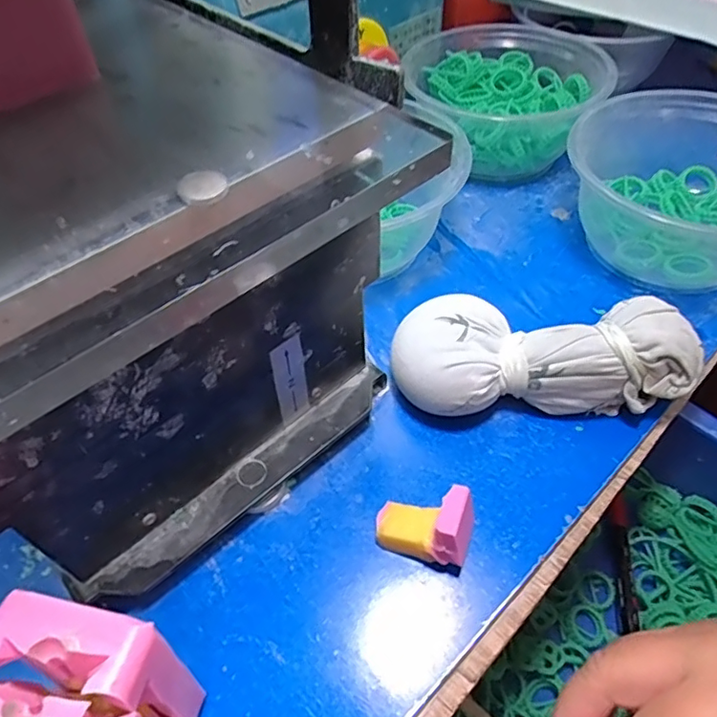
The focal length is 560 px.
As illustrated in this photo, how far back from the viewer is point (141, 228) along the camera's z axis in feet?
0.419

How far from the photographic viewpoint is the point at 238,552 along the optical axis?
23.2 centimetres

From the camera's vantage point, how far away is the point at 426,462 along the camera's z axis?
25.4cm

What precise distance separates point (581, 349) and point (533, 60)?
0.272m

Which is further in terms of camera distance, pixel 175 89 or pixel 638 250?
pixel 638 250

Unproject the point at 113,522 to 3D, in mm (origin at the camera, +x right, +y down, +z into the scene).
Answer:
(-89, 59, 203)

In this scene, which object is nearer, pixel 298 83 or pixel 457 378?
pixel 298 83

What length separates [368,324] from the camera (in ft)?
1.011

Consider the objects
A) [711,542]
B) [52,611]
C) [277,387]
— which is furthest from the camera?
[711,542]

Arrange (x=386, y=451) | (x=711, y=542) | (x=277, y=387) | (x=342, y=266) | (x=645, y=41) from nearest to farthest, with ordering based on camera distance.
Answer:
(x=342, y=266) → (x=277, y=387) → (x=386, y=451) → (x=711, y=542) → (x=645, y=41)

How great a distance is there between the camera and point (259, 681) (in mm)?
202

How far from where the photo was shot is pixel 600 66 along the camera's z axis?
366 mm

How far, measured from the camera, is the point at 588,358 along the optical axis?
0.240m

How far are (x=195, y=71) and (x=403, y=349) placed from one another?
5.50 inches

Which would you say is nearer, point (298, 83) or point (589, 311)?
point (298, 83)

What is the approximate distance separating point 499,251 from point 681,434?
0.522 feet

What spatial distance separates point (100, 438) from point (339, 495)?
0.362 ft

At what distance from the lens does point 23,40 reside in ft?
0.493

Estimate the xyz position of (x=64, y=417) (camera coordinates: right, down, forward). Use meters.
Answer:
(-0.081, 0.016, 0.155)

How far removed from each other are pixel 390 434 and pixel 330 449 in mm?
29

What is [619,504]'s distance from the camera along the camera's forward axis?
369 mm

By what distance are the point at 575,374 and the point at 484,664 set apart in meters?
0.123

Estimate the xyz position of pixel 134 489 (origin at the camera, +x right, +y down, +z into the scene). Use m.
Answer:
(-0.080, 0.047, 0.201)
